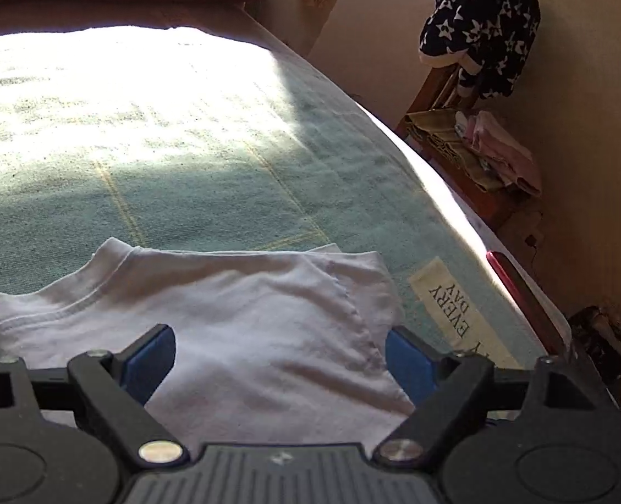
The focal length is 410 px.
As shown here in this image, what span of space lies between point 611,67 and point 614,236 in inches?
22.27

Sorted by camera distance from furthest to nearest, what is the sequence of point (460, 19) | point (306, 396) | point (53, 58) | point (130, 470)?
point (460, 19) > point (53, 58) > point (306, 396) > point (130, 470)

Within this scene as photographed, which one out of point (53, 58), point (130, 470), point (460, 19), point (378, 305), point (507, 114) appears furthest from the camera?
point (507, 114)

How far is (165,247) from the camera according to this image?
0.27 metres

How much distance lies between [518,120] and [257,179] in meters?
1.24

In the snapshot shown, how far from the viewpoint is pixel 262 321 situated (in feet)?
0.80

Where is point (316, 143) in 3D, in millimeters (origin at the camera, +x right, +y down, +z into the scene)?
(7, -126, 468)

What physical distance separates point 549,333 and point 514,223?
1016 millimetres

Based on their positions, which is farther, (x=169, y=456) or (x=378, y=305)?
(x=378, y=305)

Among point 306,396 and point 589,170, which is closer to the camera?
point 306,396

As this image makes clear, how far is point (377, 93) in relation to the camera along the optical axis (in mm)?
1596

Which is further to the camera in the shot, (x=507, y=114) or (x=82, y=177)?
(x=507, y=114)

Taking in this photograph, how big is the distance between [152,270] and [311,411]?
0.12 m

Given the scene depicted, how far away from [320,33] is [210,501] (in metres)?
1.97

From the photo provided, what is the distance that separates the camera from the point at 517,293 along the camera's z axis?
47.7 cm

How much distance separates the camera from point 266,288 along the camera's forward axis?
0.26 m

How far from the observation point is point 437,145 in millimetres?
1002

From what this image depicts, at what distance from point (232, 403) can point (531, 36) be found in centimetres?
127.0

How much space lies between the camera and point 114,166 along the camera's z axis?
0.29m

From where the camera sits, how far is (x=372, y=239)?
389 millimetres

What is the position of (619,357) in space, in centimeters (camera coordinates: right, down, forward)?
(108.4, 37.6, 109.8)

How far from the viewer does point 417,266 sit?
1.295ft

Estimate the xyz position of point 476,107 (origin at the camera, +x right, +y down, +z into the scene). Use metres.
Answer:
(0.547, -0.463, 1.203)
